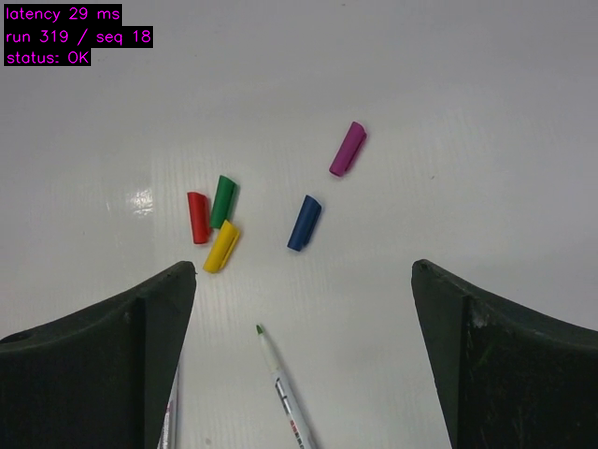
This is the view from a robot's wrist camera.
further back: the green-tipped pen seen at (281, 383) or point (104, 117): point (104, 117)
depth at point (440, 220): 0.265 m
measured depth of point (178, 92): 0.318 m
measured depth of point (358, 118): 0.287 m
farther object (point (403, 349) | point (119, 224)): point (119, 224)
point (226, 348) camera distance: 0.278 m
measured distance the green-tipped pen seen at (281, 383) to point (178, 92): 0.255 m
